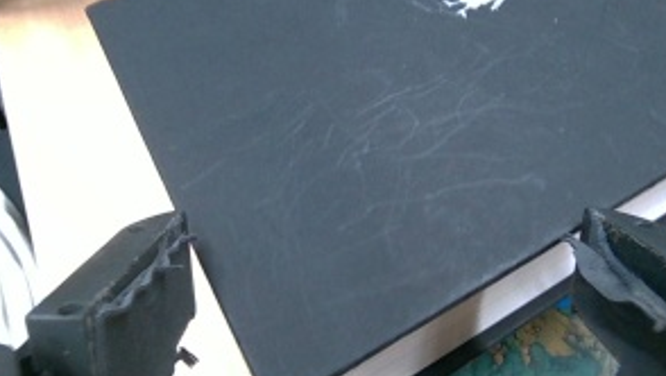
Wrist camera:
Give me the difference in range between the spot at pixel column 216, row 338 and the black hardcover located at column 404, row 141, the first being farther.
A: 0.04 m
B: 0.06 m
C: 0.08 m
-> C
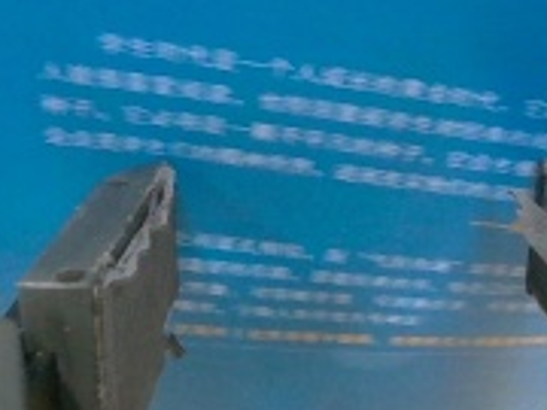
Give me the difference in range between the spot at pixel column 518, row 220 and the spot at pixel column 211, row 16, the first being farther.
A: 0.06 m
B: 0.02 m
C: 0.04 m
-> B
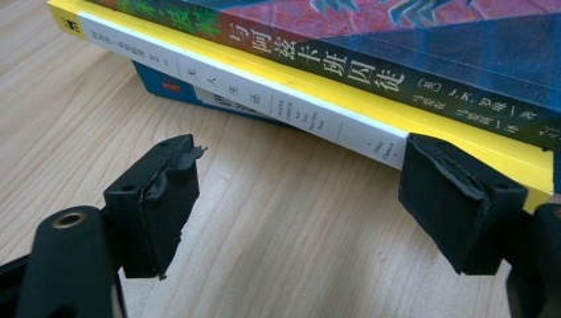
Give me the difference in range between the blue book located at column 168, row 90 and the yellow-and-white book located at column 265, row 93, the first being farther.
A: 0.08 m
B: 0.05 m
-> B
